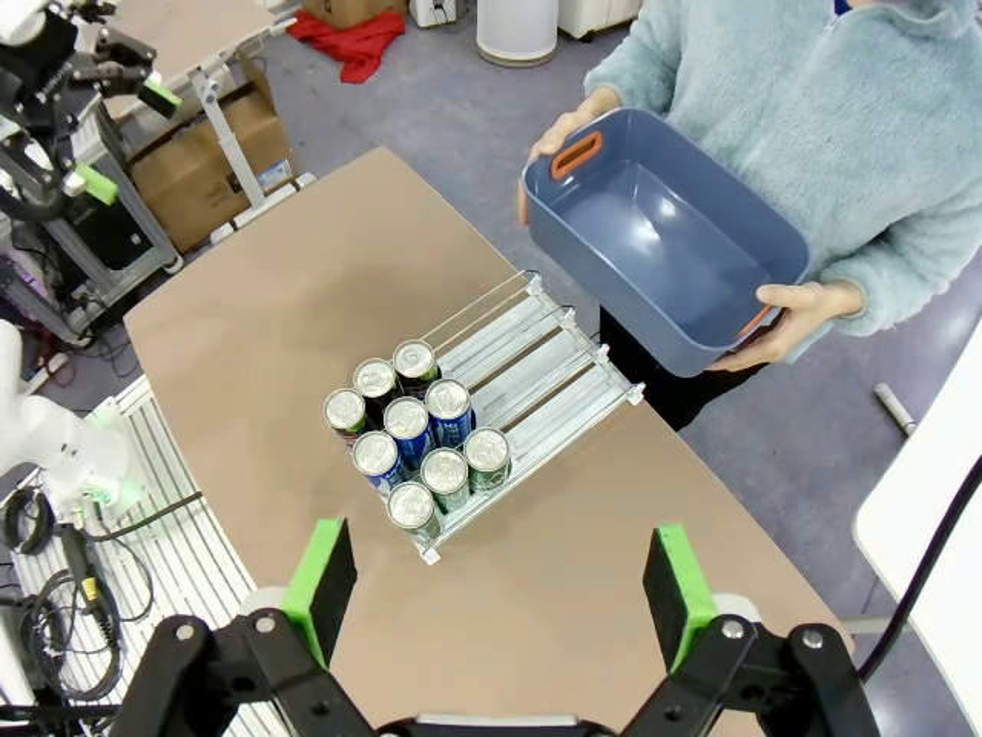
In this image, is the blue can near (448, 399) narrower than 10 centimeters? Yes or no?
Answer: yes
What depth would a depth sensor at the camera report for the green can near (485, 449) in cm? Just the number.
Answer: 60.6
Estimate the distance between the camera and the blue can near (448, 399). Give it in cm. Just the number.
Answer: 63.1
